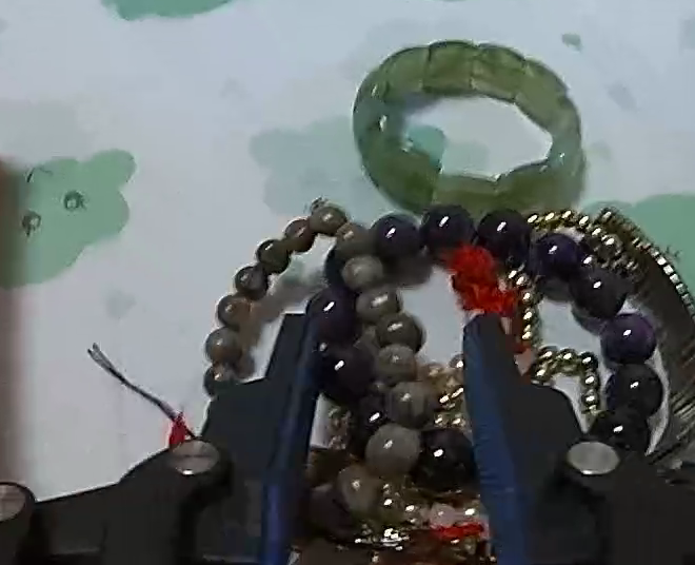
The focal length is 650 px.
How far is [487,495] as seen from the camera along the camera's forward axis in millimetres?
86

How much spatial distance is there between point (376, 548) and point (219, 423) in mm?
45

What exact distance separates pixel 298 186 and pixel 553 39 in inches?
4.30

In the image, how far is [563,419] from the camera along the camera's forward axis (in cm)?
9.1

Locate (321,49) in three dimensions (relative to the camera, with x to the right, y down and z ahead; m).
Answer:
(-0.009, -0.077, 0.205)

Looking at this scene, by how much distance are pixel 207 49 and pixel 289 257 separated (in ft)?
0.301

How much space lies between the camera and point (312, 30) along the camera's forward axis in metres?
0.210

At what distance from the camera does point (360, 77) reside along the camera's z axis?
0.198 meters

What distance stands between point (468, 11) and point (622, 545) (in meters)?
0.199

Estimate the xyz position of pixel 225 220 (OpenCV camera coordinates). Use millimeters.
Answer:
(-32, -16, 169)

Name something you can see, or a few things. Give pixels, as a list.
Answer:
- green stone bracelet (470, 127)

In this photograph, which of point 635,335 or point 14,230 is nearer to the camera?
point 635,335

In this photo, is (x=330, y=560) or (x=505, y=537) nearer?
(x=505, y=537)

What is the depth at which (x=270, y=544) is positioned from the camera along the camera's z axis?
0.240ft

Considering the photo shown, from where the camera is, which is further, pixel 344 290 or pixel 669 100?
pixel 669 100

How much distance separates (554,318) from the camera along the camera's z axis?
0.503ft

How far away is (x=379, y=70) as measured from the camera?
18.2cm

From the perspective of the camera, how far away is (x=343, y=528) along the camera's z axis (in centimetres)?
11.6
